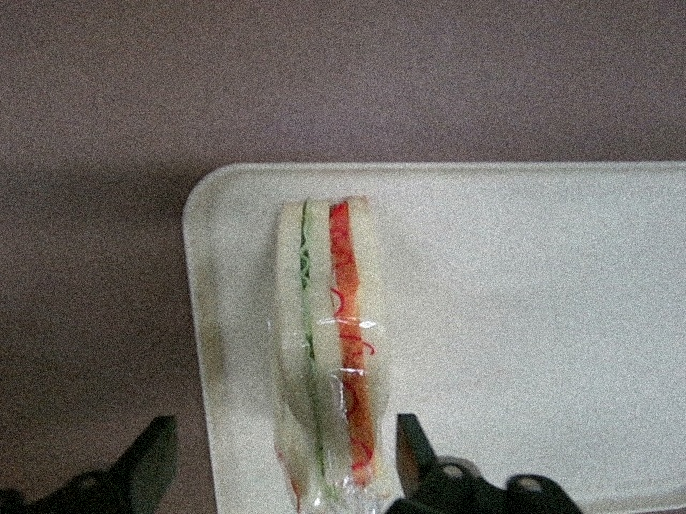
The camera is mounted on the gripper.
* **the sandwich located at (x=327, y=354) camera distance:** 18 cm.
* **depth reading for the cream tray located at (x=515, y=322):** 28 cm.
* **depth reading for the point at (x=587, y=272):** 28 cm.
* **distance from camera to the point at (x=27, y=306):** 24 cm.
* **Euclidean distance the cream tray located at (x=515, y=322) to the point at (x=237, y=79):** 23 cm.
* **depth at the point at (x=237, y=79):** 22 cm.
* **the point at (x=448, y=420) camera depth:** 29 cm.
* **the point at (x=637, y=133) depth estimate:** 26 cm.
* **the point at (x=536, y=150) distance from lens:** 25 cm.
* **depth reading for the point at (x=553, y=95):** 24 cm.
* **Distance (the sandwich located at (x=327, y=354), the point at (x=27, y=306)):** 19 cm.
